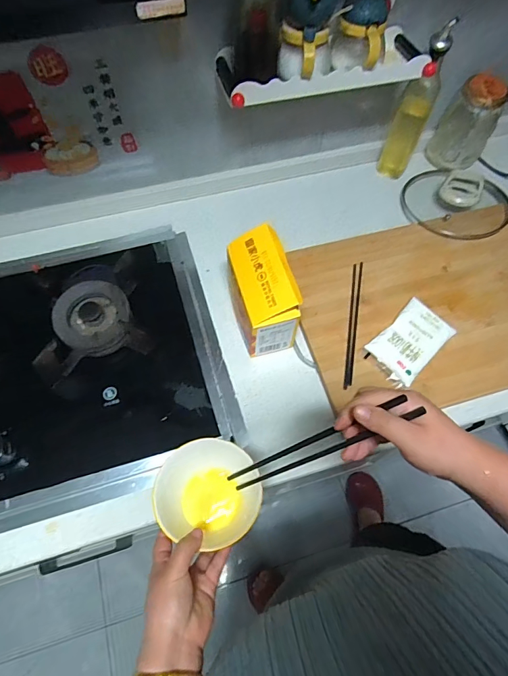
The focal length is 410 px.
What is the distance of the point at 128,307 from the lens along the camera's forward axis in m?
0.664

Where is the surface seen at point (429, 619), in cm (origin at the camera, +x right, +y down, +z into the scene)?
(11.4, 18.3, 26.5)

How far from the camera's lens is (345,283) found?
0.734m

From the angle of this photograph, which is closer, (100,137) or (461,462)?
(461,462)

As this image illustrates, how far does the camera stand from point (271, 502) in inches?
50.18

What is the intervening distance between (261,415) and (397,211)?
1.683 ft

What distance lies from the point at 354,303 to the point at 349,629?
51.8 cm

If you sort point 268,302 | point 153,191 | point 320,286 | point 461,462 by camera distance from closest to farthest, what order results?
point 461,462
point 268,302
point 320,286
point 153,191

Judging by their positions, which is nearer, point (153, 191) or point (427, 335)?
point (427, 335)

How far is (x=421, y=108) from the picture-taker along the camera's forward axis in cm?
75.0

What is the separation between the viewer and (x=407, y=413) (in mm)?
356

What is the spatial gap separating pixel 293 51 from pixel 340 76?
3.69 inches

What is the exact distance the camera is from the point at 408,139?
2.622 feet

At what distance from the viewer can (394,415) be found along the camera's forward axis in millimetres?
356

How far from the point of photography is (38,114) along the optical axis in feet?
2.053

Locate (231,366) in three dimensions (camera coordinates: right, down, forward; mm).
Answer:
(-38, 48, 680)

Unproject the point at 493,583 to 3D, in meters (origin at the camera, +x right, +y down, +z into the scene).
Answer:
(0.159, 0.163, 0.271)

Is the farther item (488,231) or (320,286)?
(488,231)

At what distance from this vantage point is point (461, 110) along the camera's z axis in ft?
2.594

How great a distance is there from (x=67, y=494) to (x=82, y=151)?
56.2 centimetres

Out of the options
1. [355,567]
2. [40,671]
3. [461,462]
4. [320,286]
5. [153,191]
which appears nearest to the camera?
[461,462]

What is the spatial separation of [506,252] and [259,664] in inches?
31.09

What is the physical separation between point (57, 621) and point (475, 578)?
1.307 meters
